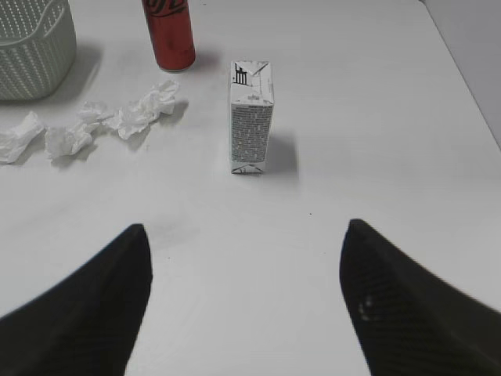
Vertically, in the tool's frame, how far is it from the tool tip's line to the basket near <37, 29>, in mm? 42 up
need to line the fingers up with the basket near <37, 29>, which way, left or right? left
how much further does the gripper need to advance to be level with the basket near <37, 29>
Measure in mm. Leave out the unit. 359
